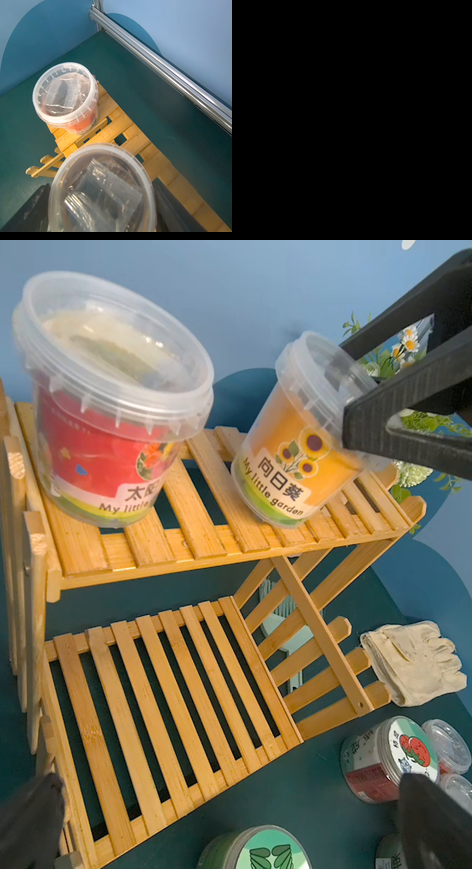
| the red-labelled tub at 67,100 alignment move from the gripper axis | left by 3.1 cm, up by 3.8 cm |
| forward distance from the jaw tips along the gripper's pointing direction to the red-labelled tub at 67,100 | 7.0 cm |
